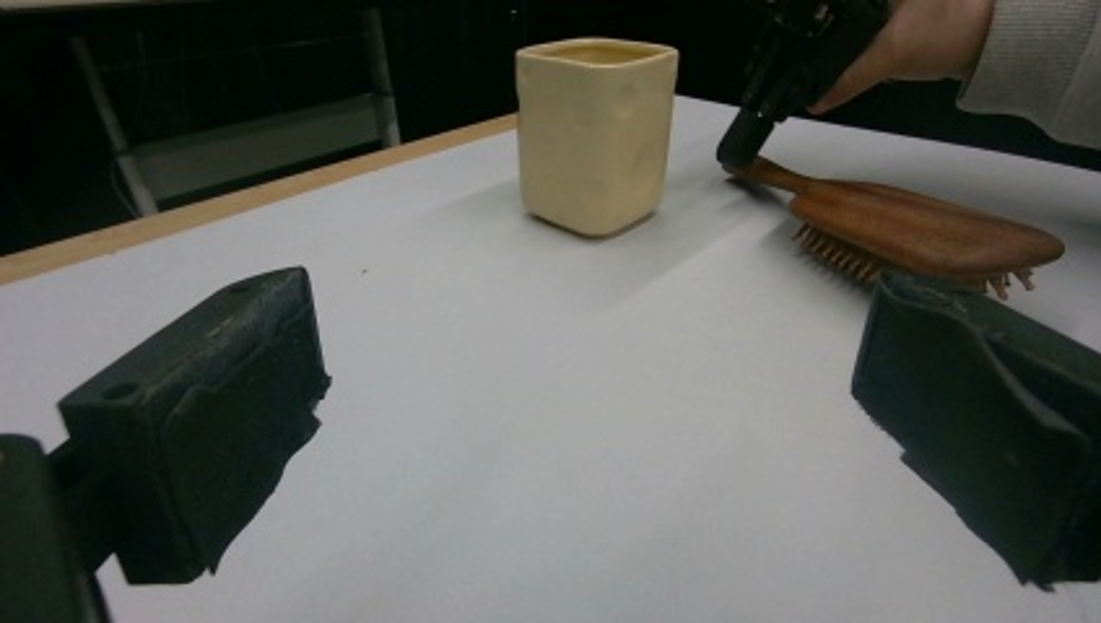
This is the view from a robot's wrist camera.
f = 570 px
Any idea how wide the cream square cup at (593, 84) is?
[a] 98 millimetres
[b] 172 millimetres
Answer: [a]
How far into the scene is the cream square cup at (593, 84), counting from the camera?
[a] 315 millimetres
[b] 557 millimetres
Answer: [a]
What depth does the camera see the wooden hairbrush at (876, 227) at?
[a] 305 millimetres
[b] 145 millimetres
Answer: [a]
